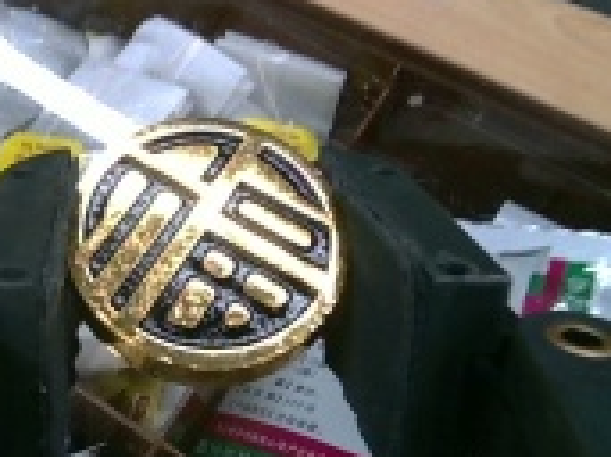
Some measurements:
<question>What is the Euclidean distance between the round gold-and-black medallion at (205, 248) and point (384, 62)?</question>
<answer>15.1 cm</answer>
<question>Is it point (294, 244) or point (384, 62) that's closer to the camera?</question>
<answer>Point (294, 244)</answer>
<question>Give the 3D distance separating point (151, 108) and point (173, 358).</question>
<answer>13.5 cm</answer>
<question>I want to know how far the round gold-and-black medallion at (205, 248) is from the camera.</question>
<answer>8.9 cm</answer>
